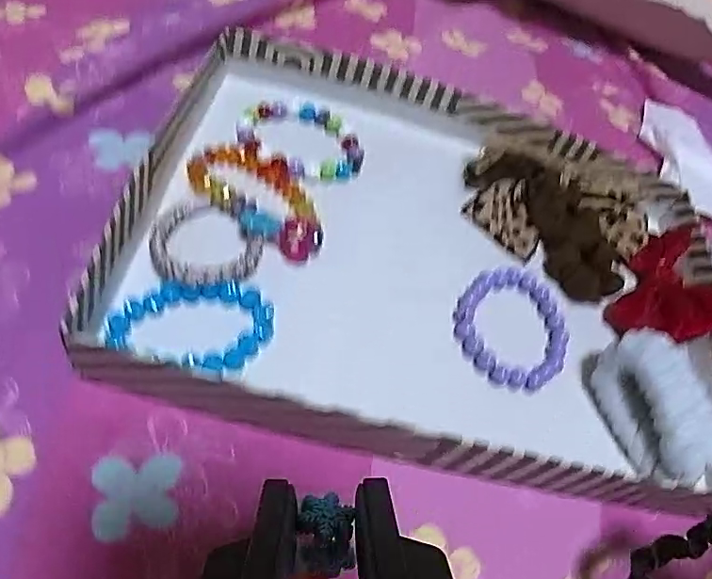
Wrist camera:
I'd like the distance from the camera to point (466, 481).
23.9 centimeters

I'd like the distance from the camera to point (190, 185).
29.1 centimeters

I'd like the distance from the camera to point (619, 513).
24.9 centimeters

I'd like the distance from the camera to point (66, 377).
21.8 centimeters

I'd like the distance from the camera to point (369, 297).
28.0 centimeters

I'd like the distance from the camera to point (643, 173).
36.2 centimeters

